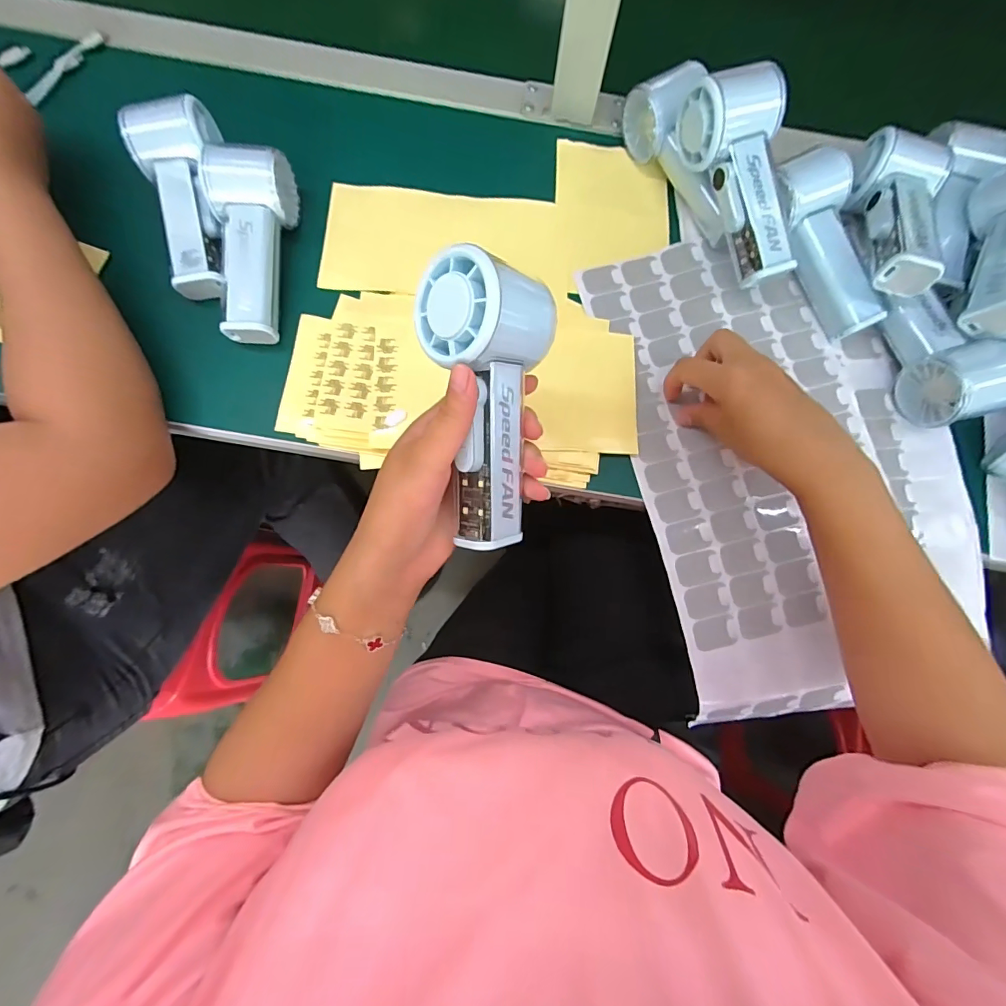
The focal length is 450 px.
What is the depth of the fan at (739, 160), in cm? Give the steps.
Edges: (736, 67), (746, 284)
True size ~ 17.2 cm
Apparent size = sqrt((746 - 736)**2 + (284 - 67)**2) = 217 px
Depth = focal length * true size / apparent size = 450 * 17.2 / 217 = 35.7 cm
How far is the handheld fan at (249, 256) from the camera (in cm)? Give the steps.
Edges: (243, 145), (271, 344)
True size ~ 16.2 cm
Apparent size = sqrt((271 - 243)**2 + (344 - 145)**2) = 201 px
Depth = focal length * true size / apparent size = 450 * 16.2 / 201 = 36.3 cm
